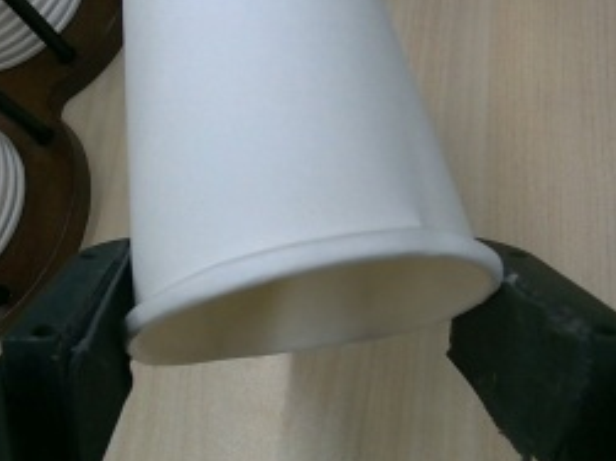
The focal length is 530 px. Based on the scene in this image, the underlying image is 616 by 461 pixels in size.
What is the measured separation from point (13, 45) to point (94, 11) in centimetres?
3.6

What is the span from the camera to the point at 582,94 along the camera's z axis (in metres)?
0.171

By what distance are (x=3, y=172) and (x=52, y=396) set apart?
14.8 centimetres

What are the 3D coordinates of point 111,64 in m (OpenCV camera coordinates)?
(-0.084, -0.070, 0.219)

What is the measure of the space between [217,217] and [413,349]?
105 millimetres

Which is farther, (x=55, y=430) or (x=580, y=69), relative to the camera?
(x=580, y=69)

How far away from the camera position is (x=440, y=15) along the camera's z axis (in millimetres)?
192

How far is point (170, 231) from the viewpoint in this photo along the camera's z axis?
6.9cm

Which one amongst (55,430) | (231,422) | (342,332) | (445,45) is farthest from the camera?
(445,45)

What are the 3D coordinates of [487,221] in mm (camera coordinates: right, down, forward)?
(52, -2, 164)

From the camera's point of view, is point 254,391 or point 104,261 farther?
point 254,391

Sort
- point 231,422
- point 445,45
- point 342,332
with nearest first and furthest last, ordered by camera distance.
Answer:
point 342,332 → point 231,422 → point 445,45

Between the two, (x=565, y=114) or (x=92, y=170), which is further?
(x=92, y=170)

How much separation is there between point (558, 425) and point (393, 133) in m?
0.044

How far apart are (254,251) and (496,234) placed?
0.385 feet

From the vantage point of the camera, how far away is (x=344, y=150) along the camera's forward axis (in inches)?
2.67

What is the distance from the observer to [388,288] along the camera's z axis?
0.316ft

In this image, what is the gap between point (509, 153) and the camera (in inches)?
6.66

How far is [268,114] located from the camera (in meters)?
0.069

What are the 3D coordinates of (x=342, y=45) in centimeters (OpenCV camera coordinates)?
(0.5, -2.6, 7.6)

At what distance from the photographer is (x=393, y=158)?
71 mm

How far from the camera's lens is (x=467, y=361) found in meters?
0.092

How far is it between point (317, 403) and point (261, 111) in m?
0.109
